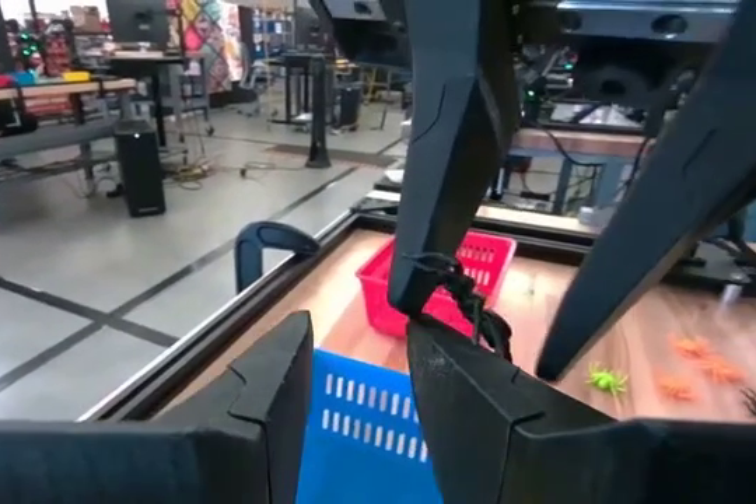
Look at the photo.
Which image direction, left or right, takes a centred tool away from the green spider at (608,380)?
left

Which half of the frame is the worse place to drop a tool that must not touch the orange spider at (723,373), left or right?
right

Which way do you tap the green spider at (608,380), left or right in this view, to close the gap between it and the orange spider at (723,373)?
right

